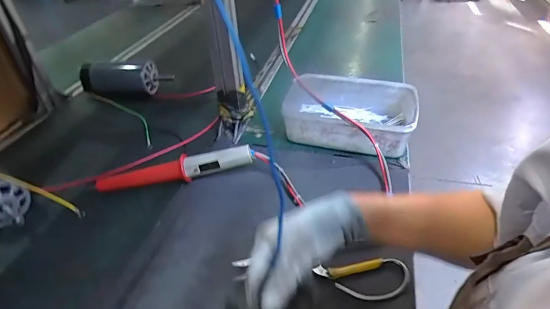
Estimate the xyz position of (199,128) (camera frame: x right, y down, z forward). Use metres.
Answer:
(-0.155, -0.053, 0.723)

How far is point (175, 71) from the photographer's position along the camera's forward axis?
4.291ft

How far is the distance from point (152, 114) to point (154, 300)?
0.432 metres

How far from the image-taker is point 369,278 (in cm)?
41.6

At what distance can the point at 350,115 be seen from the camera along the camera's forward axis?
0.694m

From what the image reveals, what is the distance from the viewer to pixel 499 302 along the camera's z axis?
0.635 feet

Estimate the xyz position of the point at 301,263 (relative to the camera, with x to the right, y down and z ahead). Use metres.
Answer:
(0.025, 0.103, 0.332)

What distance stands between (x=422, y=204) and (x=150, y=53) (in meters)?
1.168

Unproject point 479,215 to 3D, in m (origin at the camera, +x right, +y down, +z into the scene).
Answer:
(0.206, 0.061, 0.354)

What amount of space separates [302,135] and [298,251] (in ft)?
1.002

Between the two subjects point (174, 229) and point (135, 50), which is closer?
point (174, 229)

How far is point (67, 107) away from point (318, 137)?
586 millimetres

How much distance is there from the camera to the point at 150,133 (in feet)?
2.222

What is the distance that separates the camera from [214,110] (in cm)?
75.9

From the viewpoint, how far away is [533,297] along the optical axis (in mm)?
176

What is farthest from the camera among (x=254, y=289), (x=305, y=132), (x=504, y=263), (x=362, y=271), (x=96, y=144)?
(x=96, y=144)

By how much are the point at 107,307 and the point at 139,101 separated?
0.514 m

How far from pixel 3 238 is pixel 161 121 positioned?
0.322 m

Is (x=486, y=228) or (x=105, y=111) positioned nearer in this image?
(x=486, y=228)

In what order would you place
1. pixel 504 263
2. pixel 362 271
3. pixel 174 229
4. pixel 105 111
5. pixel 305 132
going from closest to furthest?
pixel 504 263 → pixel 362 271 → pixel 174 229 → pixel 305 132 → pixel 105 111

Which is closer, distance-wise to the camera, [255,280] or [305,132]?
[255,280]

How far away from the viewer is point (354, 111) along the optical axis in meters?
0.694

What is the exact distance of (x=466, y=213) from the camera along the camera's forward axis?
35.8 cm
